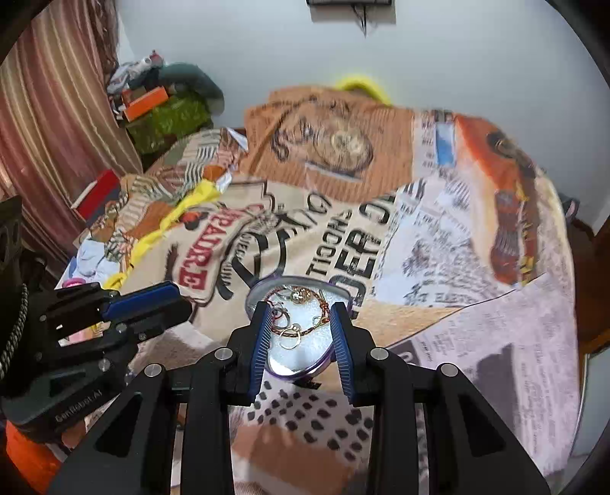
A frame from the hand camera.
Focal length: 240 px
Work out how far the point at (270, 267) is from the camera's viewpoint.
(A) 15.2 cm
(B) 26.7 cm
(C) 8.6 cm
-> (B)
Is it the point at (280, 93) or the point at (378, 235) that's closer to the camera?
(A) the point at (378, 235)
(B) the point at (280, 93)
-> (A)
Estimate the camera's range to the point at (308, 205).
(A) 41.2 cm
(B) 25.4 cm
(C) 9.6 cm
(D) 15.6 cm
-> (A)
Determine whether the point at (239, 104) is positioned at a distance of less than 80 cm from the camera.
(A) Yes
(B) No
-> (B)
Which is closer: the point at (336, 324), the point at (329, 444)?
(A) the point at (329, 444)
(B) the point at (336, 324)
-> (B)
